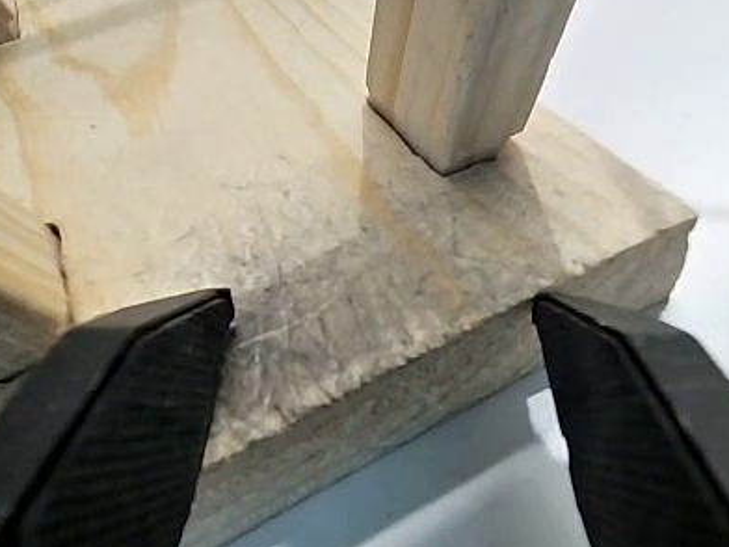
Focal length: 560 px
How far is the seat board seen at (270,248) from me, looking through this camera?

11.3 cm

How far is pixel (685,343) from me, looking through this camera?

6.8 cm

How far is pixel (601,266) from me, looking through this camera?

10.1 cm

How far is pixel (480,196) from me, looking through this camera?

11.5 cm

